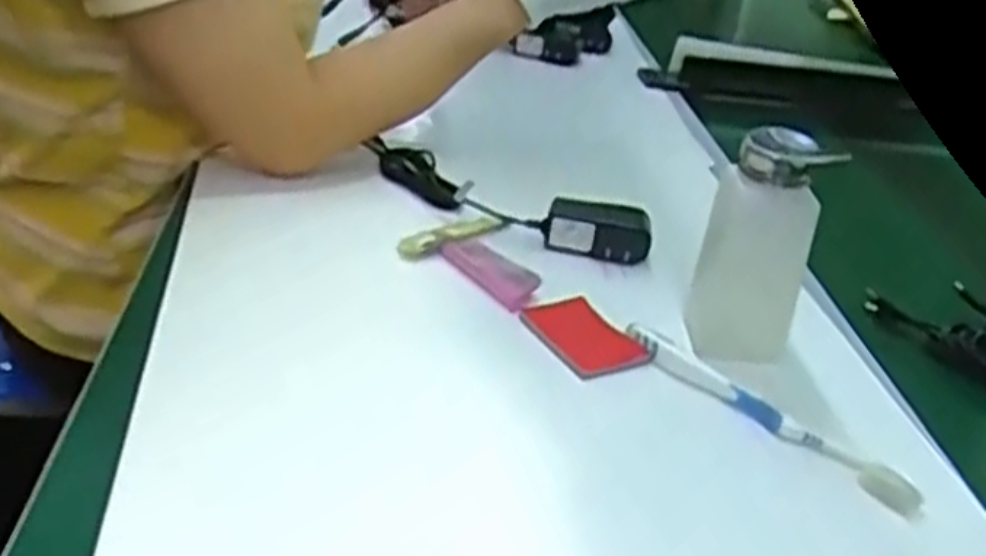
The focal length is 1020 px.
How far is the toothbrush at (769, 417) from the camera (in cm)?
55.9
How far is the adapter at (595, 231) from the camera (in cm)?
71.8
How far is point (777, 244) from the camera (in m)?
0.58
